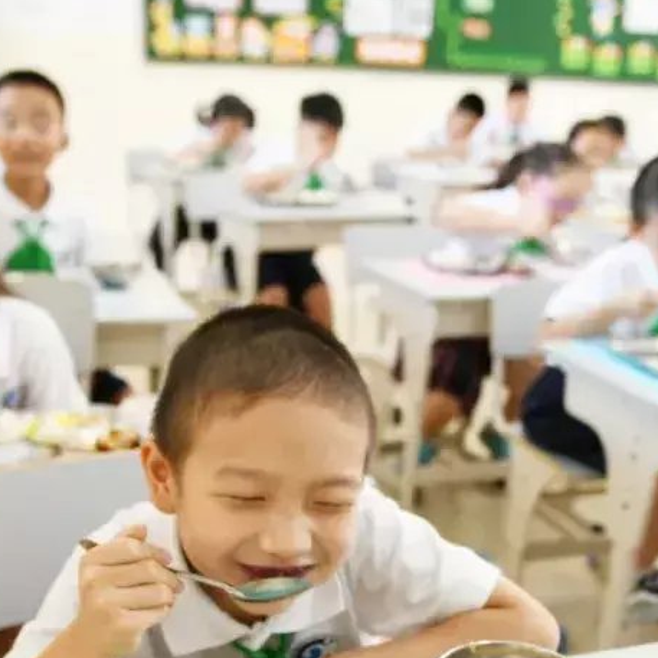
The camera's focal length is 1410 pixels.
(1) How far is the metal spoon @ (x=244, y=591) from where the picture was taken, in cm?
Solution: 98.5 centimeters
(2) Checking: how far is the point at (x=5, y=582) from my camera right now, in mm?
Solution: 1276 millimeters
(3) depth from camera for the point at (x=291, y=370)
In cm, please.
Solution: 97.3 centimeters
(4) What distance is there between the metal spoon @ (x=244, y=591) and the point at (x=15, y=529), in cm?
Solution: 36.2 centimeters
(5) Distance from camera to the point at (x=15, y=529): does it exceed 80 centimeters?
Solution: yes
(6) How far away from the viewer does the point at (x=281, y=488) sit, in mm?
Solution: 954 millimeters
